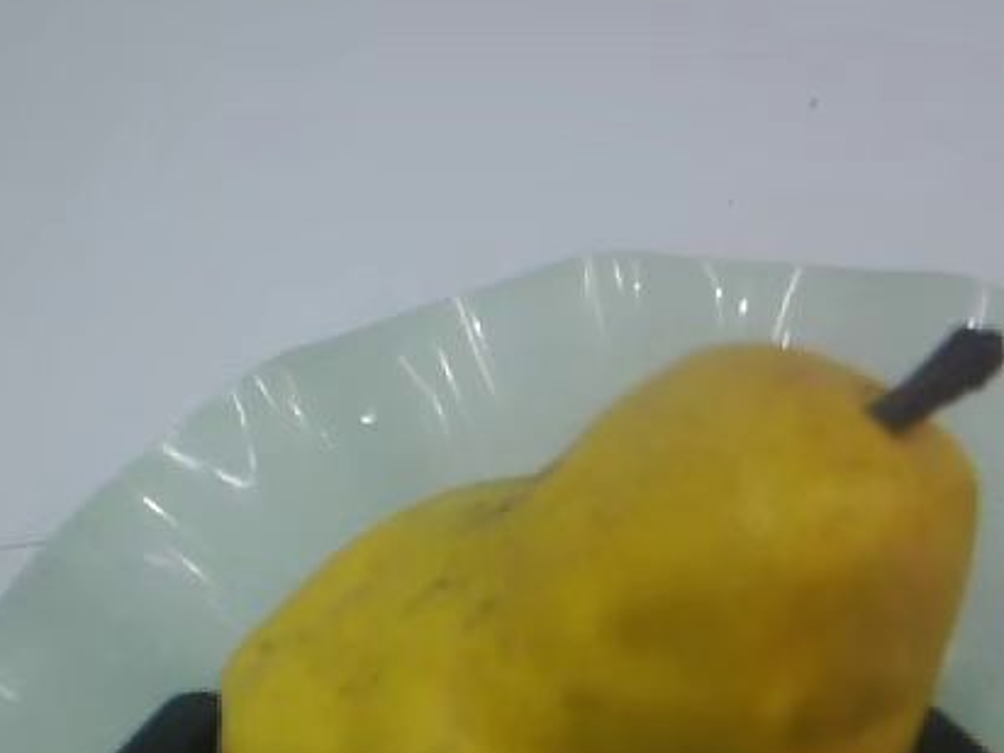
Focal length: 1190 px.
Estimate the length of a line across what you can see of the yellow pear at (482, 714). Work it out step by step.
Physical span ≈ 5.9 cm
Endpoints: (225, 714), (924, 714)
Span in the image = 924 − 225 = 699 px
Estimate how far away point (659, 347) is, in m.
0.236
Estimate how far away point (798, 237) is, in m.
0.340
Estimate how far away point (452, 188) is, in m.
0.384
